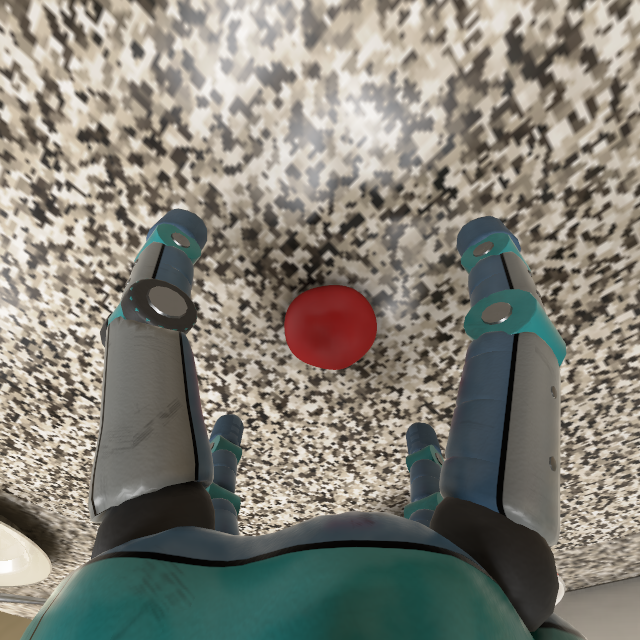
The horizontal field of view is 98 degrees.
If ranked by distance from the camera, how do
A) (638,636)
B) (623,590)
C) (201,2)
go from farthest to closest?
(623,590), (638,636), (201,2)

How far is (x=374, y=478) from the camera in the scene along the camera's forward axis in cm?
24.4

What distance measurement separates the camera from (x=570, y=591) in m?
0.342

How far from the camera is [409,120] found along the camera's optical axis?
11.6cm

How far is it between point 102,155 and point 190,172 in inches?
1.58

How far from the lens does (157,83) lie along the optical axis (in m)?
0.114

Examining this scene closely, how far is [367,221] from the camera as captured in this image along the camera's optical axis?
0.450 ft

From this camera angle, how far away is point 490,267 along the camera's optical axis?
2.82 inches

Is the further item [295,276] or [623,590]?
[623,590]

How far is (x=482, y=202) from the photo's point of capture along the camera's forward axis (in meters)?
0.131

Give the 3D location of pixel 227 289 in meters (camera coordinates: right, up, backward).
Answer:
(-0.053, 0.017, -0.159)

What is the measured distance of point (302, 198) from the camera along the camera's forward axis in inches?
5.24

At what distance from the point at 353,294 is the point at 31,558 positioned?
497mm

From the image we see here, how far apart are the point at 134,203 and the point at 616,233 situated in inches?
9.34

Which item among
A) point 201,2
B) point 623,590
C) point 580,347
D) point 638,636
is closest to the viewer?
point 201,2

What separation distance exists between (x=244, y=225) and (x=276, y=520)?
0.972 feet

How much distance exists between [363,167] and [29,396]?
0.285 metres

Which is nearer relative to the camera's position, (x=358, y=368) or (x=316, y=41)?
(x=316, y=41)

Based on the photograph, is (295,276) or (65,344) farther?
(65,344)

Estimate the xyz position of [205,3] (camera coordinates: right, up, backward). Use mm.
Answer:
(-42, 116, -102)

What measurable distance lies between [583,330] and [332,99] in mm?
184

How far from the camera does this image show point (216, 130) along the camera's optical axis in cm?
12.1

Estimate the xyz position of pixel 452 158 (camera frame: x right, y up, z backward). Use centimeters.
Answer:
(5.9, 7.1, -12.2)
